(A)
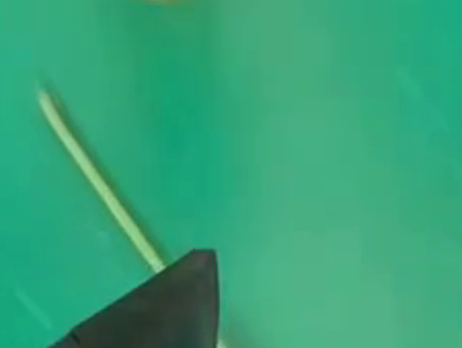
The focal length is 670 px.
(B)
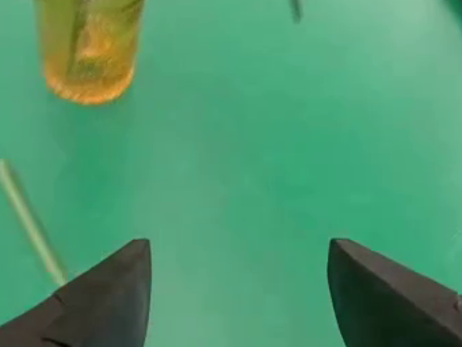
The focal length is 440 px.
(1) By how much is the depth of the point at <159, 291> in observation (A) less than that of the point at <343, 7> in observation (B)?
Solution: 13.7 in
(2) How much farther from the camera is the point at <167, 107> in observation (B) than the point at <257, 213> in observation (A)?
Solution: 1.7 in
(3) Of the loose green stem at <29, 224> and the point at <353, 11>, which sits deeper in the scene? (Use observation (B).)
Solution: the point at <353, 11>
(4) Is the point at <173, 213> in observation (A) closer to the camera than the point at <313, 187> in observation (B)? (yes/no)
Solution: yes
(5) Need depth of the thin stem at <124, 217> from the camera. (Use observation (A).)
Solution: 10.7 in
